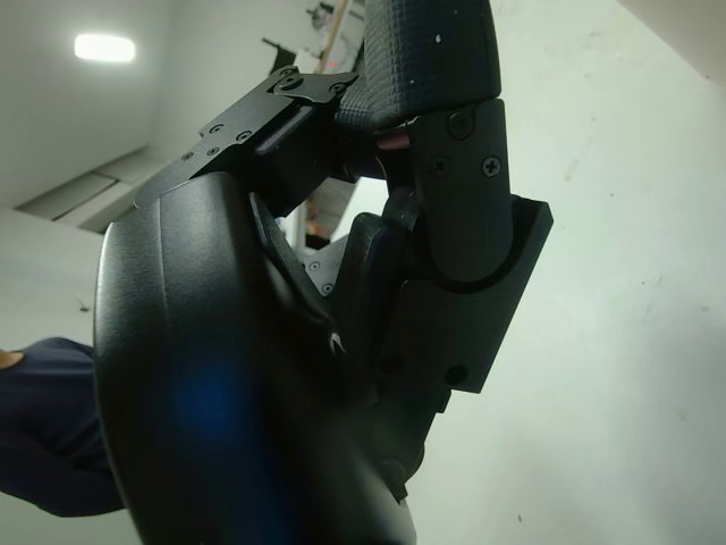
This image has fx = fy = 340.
- Which has the lower depth value, the surface at (x=698, y=152) or the surface at (x=580, y=24)?
= surface at (x=698, y=152)
- Which has the lower depth value, the surface at (x=533, y=122) or the surface at (x=665, y=95)?
= surface at (x=665, y=95)
- How far away does the surface at (x=541, y=361) sit from the point where this was shot in mm? Leave out the unit.
= 185
- Estimate how far from the lens the surface at (x=571, y=385) is. Answer in mm. Leave out the unit.
= 166
- For this image, determine the depth of the surface at (x=581, y=313). Answer in mm. Leave out the unit.
= 172
- How far apart, point to point, are the surface at (x=665, y=95) and the surface at (x=541, y=361) in mm? Leave out the unit.
= 148
